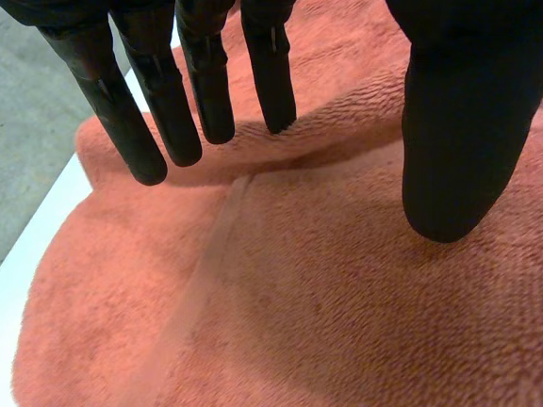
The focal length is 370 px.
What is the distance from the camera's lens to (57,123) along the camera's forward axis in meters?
0.515

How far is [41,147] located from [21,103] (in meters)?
0.060

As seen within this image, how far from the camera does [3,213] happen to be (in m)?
0.464

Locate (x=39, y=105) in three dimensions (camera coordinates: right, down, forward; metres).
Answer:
(-0.316, -0.134, 0.499)

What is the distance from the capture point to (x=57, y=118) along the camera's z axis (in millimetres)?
515

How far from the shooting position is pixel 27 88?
490 mm

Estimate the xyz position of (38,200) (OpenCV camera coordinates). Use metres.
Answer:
(-0.315, -0.004, 0.493)

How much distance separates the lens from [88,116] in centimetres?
54.7

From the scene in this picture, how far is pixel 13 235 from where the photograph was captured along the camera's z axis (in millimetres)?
470

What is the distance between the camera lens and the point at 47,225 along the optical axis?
1.451 feet

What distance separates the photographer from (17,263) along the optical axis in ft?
1.410

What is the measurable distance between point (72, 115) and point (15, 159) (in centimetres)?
10.0

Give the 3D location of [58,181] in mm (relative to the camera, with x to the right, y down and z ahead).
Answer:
(-292, -30, 502)

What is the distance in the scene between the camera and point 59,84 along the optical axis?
51.9cm
